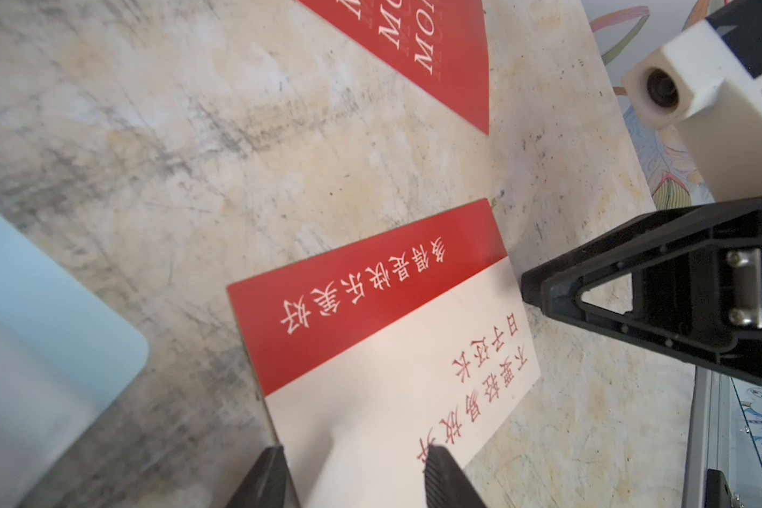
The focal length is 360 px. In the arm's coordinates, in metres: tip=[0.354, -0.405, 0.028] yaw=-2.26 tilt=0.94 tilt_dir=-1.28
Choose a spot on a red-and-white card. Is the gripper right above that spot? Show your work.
Red-and-white card: pixel (385, 330)
Going straight down, the gripper lands at: (324, 458)
Offset right in the image ~ 0.024 m
Offset up in the image ~ 0.037 m
Image right, in the arm's axes = (cos(yaw), sin(yaw)) = (cos(-2.26), sin(-2.26)) = (-0.636, -0.772)
Image up, in the arm's axes = (-sin(yaw), cos(yaw)) = (0.772, -0.636)
Move = offset right * image right + offset up * image up = 0.024 * (-0.636, -0.772) + 0.037 * (0.772, -0.636) = (0.013, -0.042) m
New position = tip + move = (0.354, -0.405) + (0.013, -0.042) = (0.367, -0.447) m
Length of the move = sqrt(0.013**2 + (-0.042)**2) = 0.044 m
Lined up (within 0.02 m)? 0.044 >= 0.02, so no
